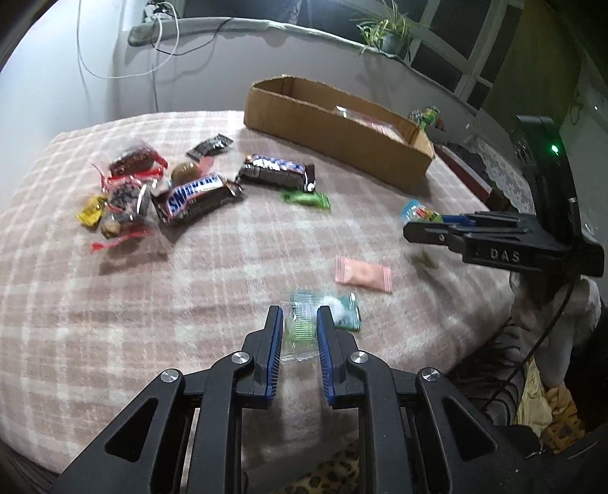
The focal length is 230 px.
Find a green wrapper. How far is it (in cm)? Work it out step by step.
Position in the image: (315, 199)
Opposite edges: (281, 193), (329, 202)
Span in the image = sqrt((329 - 281)**2 + (202 - 193)**2) = 49 px
Real span ~ 4.6 cm
Depth = focal length * real span / span in the image = 230 * 4.6 / 49 = 21.6 cm
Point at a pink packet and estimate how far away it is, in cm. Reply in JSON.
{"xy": [351, 271], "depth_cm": 17.3}
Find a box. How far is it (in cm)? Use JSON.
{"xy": [290, 108], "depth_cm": 24.5}
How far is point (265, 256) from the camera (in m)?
0.166
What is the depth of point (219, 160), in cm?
23.0
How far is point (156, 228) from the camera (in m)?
0.154
